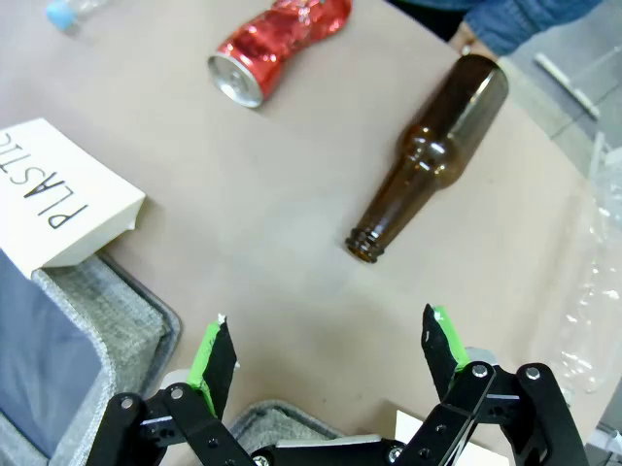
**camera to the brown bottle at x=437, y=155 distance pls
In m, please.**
0.222 m

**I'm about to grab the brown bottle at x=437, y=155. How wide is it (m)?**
0.047 m

